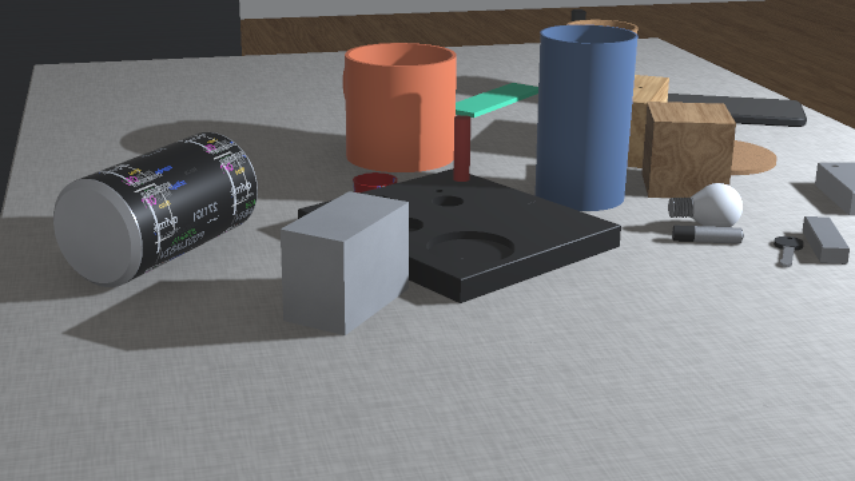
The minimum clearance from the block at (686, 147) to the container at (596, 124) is 1.7 centimeters.
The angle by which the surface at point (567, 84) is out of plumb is 1°.
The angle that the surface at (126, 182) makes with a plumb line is 66°.
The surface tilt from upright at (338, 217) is 90°.
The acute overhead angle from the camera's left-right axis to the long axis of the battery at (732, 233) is 5°.
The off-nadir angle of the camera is 69°.
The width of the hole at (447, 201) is 2.2 centimeters.
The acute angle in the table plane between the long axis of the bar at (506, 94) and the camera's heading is 35°.
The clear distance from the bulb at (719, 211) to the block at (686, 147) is 4.6 centimeters.
